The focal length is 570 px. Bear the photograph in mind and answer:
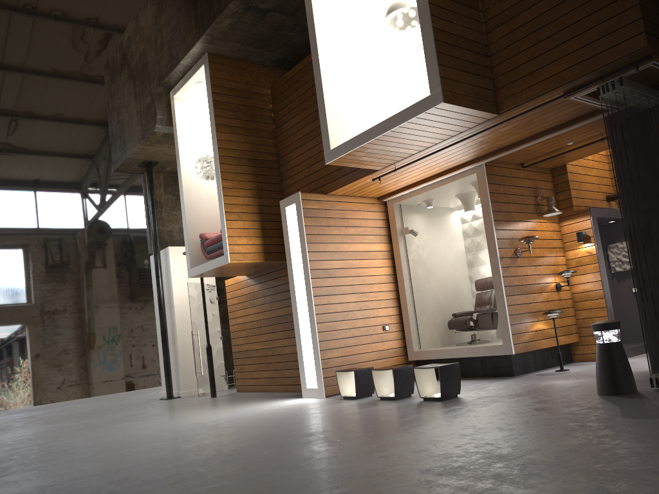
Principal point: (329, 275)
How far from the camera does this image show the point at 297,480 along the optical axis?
3603 millimetres

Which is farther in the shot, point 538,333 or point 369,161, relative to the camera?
point 538,333

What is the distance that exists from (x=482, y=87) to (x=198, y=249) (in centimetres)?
596

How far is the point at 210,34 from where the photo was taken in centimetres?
887

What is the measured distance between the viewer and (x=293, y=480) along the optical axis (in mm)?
3619

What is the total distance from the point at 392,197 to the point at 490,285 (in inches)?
86.5

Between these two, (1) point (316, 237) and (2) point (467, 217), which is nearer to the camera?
(1) point (316, 237)

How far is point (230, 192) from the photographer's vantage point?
363 inches

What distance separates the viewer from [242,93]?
31.7ft

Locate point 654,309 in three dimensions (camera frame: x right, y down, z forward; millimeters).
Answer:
(3083, 325, 5413)

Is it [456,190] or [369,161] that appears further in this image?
[456,190]

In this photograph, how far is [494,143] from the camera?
24.0 feet

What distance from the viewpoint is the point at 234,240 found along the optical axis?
913cm

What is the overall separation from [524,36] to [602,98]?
107 cm

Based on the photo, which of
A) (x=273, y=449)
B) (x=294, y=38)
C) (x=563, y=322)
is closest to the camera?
(x=273, y=449)

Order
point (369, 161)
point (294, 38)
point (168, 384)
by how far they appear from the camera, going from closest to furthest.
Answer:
point (369, 161)
point (294, 38)
point (168, 384)

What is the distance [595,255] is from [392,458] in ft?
19.9

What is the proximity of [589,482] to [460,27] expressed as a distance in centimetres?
498

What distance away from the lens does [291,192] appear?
31.6 feet

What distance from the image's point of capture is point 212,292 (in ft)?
40.9

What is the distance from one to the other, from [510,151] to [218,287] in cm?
812

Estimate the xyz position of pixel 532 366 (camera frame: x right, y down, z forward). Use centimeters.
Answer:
(294, 132, 825)

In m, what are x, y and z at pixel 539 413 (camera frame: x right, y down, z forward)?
(1.79, 1.18, 4.86)
